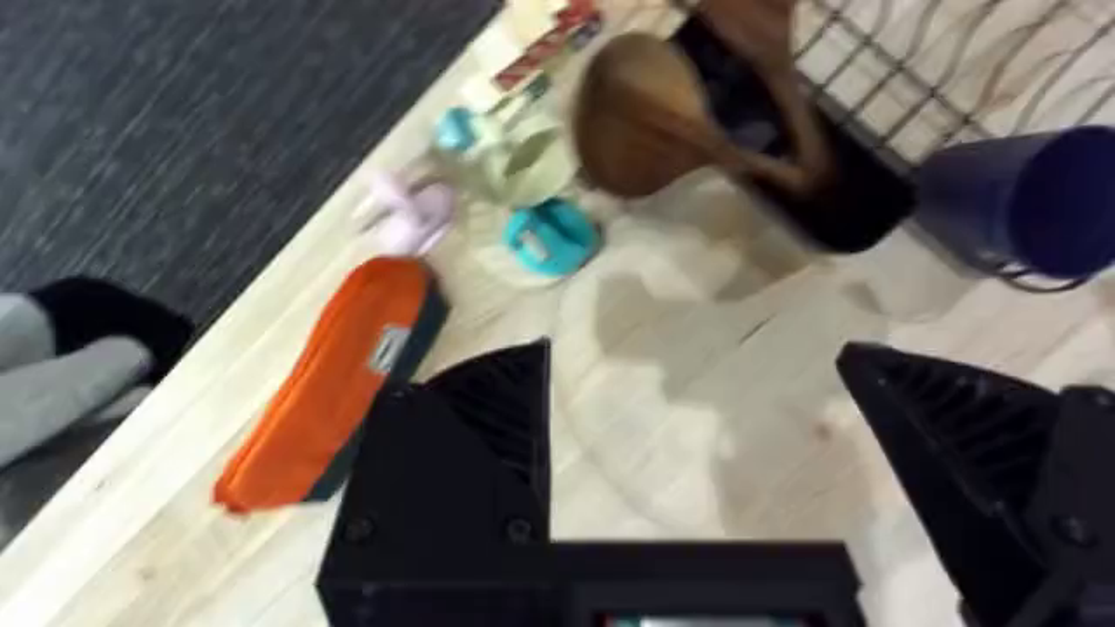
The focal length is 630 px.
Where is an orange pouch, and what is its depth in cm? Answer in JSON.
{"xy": [385, 312], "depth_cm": 47.3}
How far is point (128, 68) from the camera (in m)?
1.76
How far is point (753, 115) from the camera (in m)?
0.42
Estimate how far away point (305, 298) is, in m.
0.56
